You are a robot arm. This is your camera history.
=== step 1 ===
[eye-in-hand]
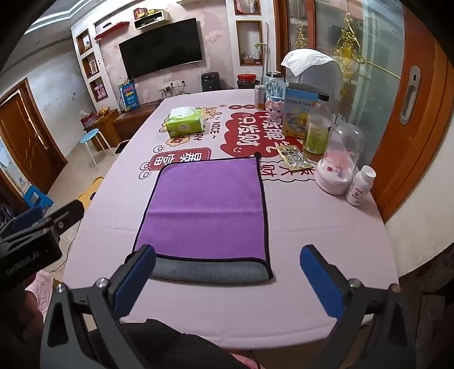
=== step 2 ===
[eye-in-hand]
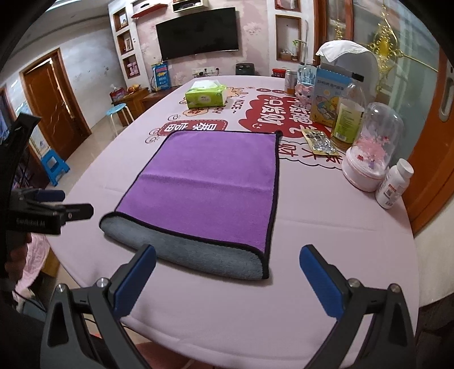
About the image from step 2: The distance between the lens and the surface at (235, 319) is 17.7 cm.
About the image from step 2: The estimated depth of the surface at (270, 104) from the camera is 55.0 cm.
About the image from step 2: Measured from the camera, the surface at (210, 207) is 28.4 cm away.
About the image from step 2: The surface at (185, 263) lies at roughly 22.0 cm from the camera.
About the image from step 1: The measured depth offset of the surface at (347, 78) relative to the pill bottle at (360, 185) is 12.8 cm.
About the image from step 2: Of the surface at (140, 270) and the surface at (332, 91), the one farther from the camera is the surface at (332, 91).
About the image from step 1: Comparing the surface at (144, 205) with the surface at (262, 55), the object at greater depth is the surface at (262, 55).
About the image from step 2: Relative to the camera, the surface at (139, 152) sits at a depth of 42.5 cm.
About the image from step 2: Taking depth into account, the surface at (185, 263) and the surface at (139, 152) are 34.9 cm apart.
